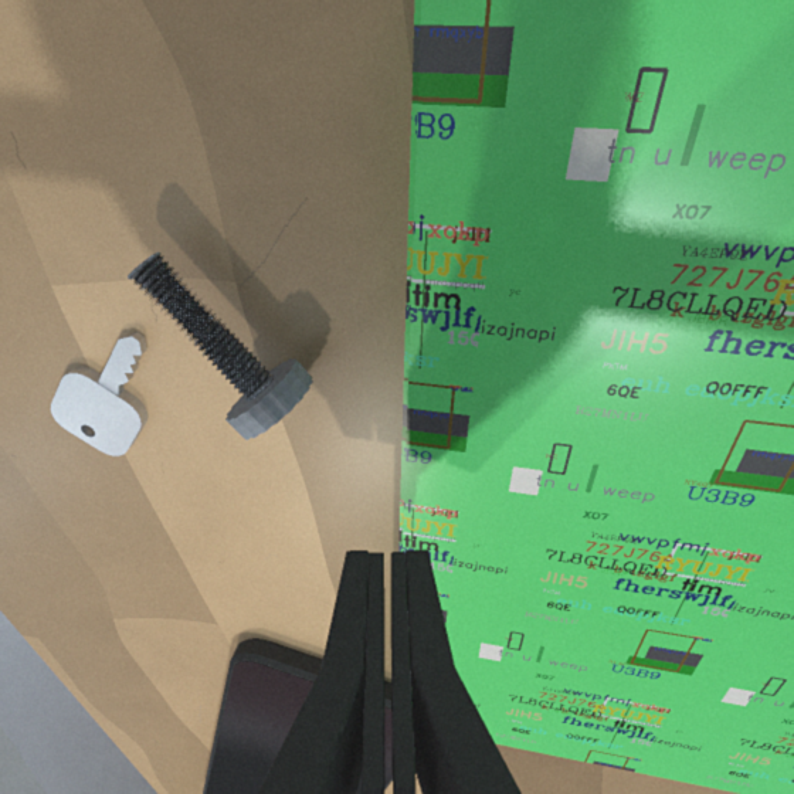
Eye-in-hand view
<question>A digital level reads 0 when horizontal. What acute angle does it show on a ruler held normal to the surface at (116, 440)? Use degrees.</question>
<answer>Approximately 90°</answer>
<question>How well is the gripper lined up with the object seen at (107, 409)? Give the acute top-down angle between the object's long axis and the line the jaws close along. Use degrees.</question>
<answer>Approximately 53°</answer>
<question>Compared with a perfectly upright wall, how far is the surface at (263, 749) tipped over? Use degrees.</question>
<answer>Approximately 90°</answer>
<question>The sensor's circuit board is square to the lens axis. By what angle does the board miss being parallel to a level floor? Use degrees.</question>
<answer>Approximately 35°</answer>
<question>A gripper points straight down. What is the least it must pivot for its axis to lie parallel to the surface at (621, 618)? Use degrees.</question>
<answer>Approximately 90°</answer>
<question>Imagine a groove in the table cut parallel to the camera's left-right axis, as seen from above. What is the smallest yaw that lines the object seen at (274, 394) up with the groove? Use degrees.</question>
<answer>Approximately 53°</answer>
